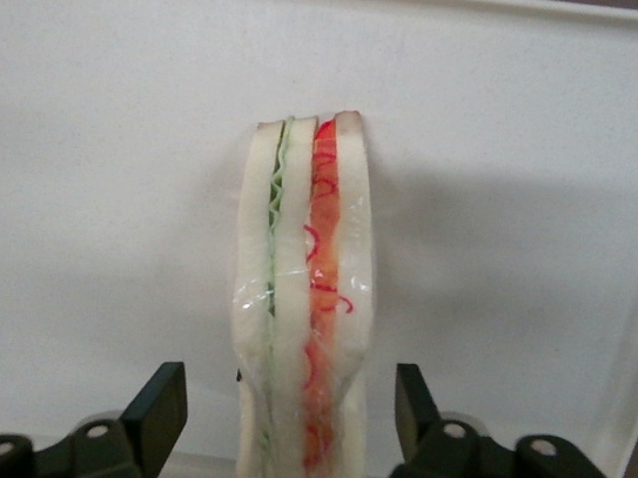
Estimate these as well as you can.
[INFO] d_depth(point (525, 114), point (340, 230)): 45mm
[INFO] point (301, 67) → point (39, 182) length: 135mm
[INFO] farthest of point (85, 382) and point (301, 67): Point (85, 382)
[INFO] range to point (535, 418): 240mm
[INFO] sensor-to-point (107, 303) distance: 235mm
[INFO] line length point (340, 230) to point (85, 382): 187mm
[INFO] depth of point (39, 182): 217mm
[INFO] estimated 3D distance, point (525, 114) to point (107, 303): 219mm
